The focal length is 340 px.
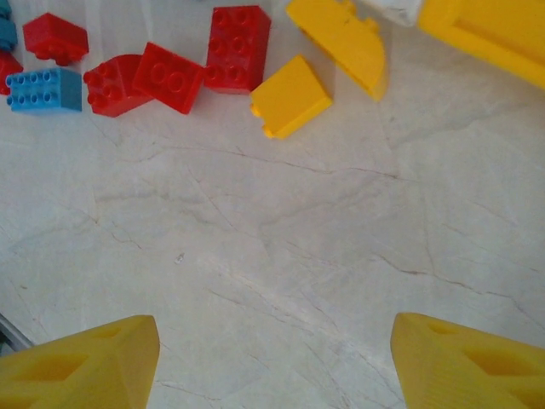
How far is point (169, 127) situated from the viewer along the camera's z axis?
0.802 feet

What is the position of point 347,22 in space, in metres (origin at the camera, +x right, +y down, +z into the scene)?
(0.038, -0.089, 0.162)

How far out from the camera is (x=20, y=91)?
0.918 feet

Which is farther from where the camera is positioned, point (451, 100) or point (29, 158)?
point (29, 158)

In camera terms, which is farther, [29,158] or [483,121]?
[29,158]

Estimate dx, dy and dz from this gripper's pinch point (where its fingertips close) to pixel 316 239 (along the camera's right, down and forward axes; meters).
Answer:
(0.028, -0.015, 0.113)

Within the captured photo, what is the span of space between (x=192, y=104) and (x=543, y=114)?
0.191m

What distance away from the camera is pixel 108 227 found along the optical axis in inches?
10.82

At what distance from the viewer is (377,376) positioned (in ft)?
0.641

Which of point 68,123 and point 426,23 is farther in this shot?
point 68,123

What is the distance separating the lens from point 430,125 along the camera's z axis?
6.97 inches

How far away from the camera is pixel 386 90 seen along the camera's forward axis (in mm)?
184

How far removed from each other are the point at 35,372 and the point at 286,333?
0.169 m

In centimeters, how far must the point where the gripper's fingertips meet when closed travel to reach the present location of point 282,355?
14.2

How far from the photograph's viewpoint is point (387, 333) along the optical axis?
7.55 inches

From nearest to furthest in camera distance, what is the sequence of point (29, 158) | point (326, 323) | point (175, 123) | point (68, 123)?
1. point (326, 323)
2. point (175, 123)
3. point (68, 123)
4. point (29, 158)

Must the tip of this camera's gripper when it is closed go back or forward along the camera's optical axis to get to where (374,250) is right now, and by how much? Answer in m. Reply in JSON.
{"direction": "forward", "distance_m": 0.099}

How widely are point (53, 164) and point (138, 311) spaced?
15.4cm

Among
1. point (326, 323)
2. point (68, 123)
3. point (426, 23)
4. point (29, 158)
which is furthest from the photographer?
point (29, 158)

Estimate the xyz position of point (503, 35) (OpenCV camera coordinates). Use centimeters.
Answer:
(9.4, -6.8, 13.2)

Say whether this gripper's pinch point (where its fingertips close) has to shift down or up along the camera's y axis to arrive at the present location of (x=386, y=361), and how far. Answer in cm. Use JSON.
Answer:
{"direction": "down", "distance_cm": 5.5}

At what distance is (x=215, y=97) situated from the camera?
8.95 inches

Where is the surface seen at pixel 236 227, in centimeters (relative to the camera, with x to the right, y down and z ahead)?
(-2.2, 1.5, 22.7)

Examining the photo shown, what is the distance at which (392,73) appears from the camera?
183 millimetres

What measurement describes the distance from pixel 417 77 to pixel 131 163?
0.681 feet

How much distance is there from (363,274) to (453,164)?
7.7 centimetres

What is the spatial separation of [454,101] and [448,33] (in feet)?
0.132
